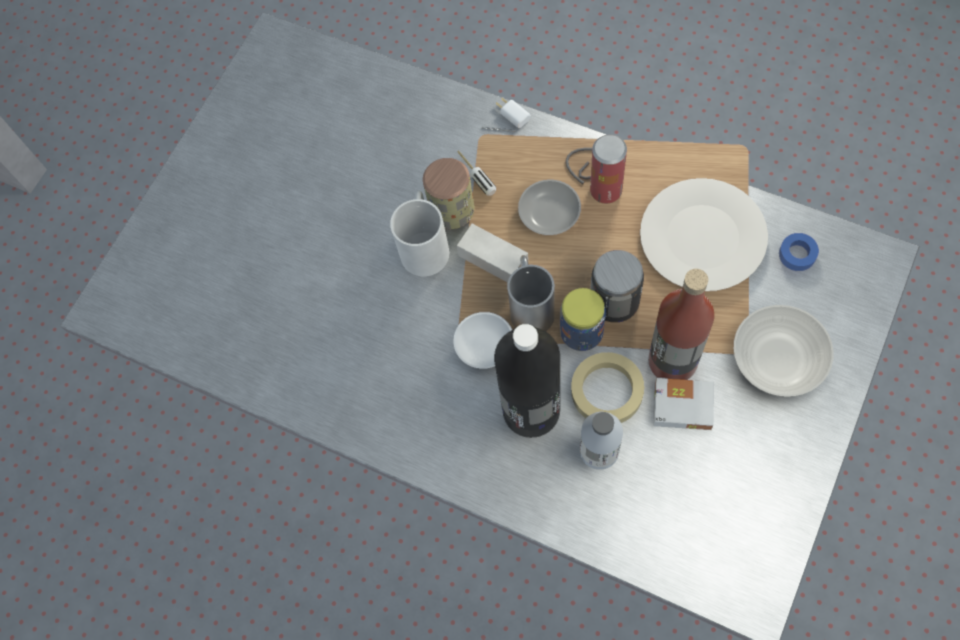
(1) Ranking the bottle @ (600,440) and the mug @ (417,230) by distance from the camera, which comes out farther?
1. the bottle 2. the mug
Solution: 2.
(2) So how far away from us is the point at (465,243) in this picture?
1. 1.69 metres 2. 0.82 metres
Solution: 1.
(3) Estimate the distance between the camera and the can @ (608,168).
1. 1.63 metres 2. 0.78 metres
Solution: 1.
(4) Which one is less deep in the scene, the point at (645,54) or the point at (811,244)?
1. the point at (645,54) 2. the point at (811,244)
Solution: 2.
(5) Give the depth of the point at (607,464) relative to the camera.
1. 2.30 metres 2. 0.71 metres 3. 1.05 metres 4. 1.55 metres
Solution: 4.
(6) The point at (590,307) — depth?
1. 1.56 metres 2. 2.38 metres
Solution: 1.
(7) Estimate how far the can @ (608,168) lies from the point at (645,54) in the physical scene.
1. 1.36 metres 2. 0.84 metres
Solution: 1.
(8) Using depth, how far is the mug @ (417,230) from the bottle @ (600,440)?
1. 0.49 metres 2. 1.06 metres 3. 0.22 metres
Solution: 1.
